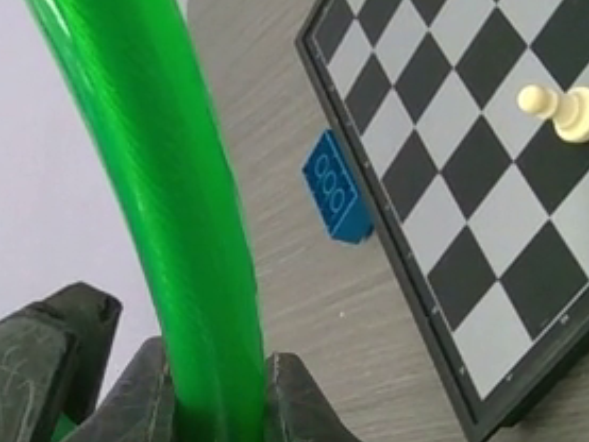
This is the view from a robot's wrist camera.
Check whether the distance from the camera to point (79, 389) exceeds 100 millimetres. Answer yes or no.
Yes.
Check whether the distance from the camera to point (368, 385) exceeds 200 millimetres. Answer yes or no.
Yes.
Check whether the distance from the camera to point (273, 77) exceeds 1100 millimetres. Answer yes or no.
No.
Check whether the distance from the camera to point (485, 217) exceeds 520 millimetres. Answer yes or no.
No.
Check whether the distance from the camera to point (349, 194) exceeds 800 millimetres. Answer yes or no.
No.
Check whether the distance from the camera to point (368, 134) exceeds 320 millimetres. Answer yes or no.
Yes.
